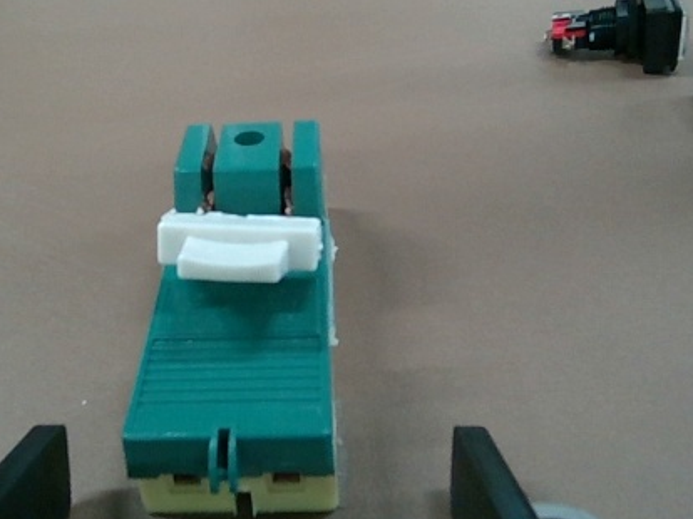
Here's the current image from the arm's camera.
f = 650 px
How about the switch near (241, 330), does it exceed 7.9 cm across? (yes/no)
No.

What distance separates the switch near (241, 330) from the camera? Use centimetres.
Approximately 15.0 cm.

